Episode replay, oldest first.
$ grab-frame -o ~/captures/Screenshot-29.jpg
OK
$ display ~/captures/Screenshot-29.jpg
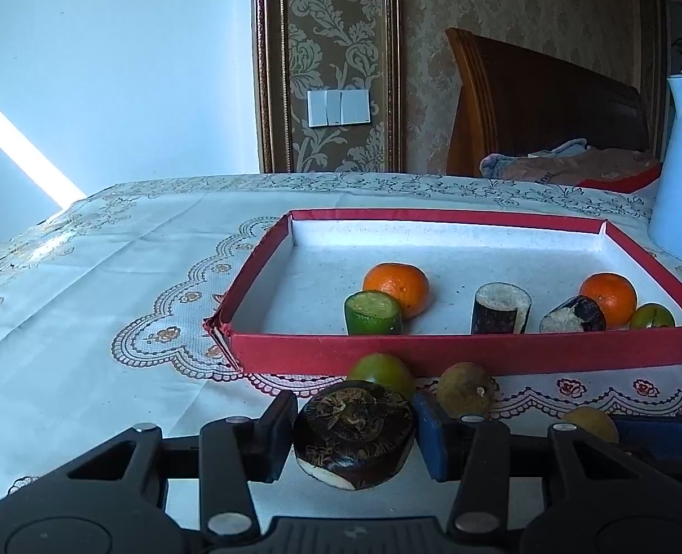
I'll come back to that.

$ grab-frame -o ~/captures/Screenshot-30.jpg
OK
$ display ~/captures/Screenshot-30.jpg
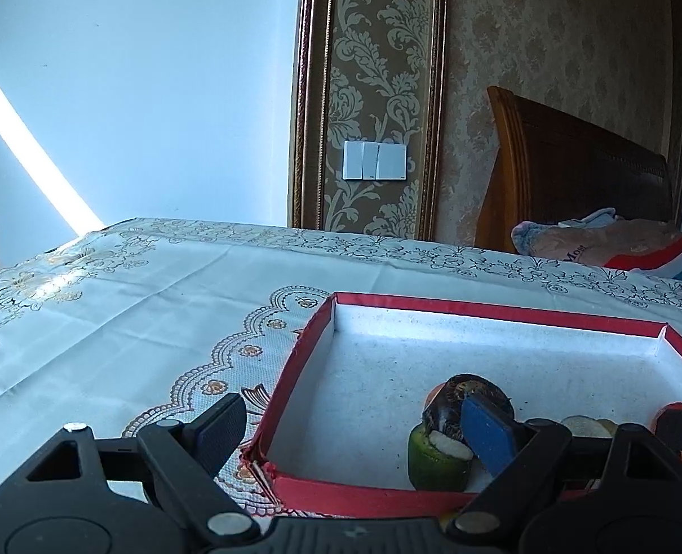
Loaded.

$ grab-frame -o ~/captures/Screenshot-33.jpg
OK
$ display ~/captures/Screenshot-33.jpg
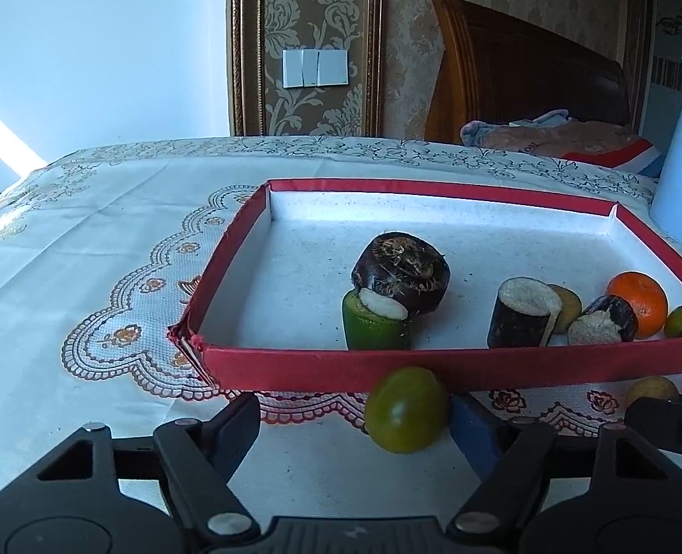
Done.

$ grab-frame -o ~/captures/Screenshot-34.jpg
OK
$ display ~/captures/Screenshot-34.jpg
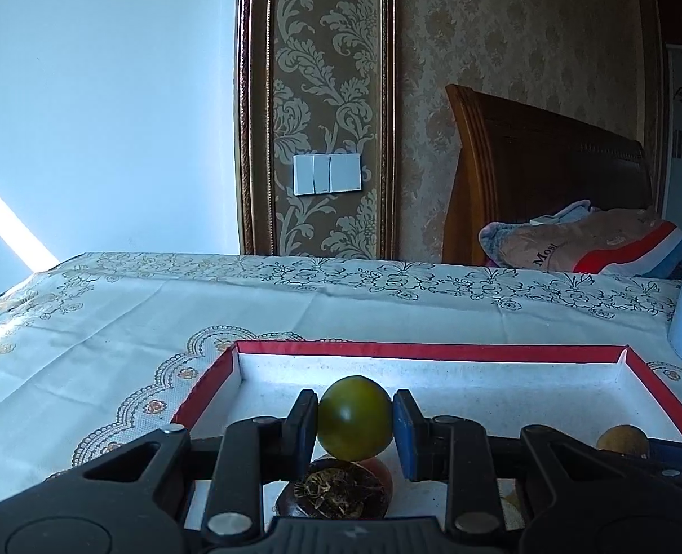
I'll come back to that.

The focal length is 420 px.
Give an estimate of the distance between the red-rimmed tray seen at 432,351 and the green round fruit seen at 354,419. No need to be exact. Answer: approximately 0.17 m
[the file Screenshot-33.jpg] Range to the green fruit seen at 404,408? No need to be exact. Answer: approximately 0.14 m
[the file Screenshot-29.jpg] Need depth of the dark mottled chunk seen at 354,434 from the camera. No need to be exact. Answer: approximately 0.13 m
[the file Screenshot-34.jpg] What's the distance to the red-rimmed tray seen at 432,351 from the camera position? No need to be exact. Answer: approximately 0.30 m
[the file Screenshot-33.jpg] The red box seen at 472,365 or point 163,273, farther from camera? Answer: point 163,273
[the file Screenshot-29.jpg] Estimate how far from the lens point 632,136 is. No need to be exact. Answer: approximately 1.90 m
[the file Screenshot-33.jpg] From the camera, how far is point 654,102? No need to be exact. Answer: approximately 2.53 m
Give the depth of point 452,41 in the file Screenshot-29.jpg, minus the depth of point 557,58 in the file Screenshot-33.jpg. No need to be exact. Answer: -0.30 m
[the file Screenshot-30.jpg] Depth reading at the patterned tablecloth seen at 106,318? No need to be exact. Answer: approximately 0.35 m
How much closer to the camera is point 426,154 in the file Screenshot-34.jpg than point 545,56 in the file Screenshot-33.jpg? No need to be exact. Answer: 0.20 m
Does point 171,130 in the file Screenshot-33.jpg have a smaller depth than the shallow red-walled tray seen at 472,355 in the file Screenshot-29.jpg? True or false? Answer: false
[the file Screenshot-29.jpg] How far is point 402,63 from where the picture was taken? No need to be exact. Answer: approximately 1.07 m
